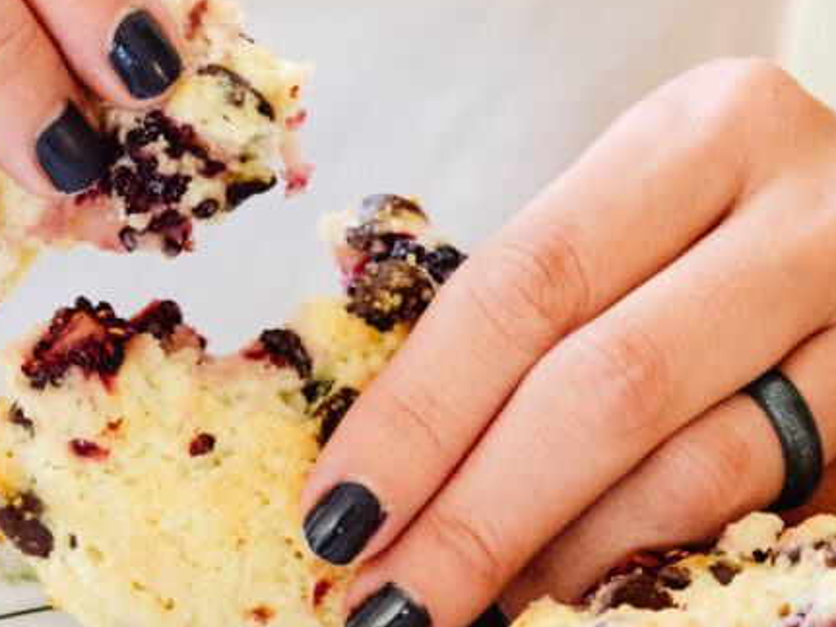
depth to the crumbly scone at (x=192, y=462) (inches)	15.5
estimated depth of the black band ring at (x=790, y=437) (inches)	15.2
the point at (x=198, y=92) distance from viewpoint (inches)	14.6
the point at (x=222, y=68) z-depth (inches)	14.6
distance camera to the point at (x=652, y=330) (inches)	14.9
